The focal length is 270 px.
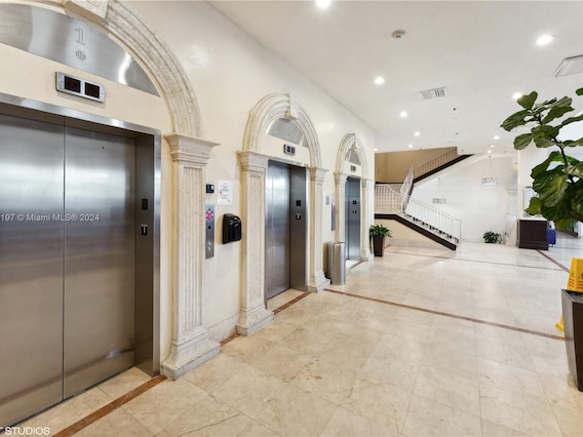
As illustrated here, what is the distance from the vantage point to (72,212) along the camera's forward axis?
2.26 metres

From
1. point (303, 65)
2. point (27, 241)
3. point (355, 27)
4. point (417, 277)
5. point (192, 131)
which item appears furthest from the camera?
point (417, 277)

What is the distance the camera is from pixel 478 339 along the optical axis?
3.23 meters

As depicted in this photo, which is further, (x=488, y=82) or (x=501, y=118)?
(x=501, y=118)

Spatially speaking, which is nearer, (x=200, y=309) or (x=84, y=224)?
(x=84, y=224)

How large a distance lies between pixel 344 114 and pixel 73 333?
5.79 m

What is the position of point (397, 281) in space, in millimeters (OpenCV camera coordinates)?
(2192, 1301, 5586)

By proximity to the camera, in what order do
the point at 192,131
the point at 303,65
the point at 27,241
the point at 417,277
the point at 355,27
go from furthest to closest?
the point at 417,277, the point at 303,65, the point at 355,27, the point at 192,131, the point at 27,241

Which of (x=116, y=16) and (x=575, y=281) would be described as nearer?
(x=116, y=16)

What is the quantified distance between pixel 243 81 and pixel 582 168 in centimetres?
343

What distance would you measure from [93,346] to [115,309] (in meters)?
0.33

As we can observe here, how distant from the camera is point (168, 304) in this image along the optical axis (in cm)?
266

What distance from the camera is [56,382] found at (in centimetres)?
224

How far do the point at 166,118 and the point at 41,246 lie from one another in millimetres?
1443

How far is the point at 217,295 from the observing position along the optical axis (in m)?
3.16

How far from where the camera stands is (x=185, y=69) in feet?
8.93

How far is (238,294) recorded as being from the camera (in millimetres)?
3457

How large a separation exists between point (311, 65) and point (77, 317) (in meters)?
4.31

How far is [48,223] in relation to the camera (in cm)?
214

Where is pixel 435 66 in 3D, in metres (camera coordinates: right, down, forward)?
(2.26, -2.38, 4.23)

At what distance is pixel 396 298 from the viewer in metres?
4.62

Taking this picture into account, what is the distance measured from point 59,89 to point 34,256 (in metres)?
1.24

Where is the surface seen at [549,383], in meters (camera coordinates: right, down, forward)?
(2.34, 1.49, 2.43)
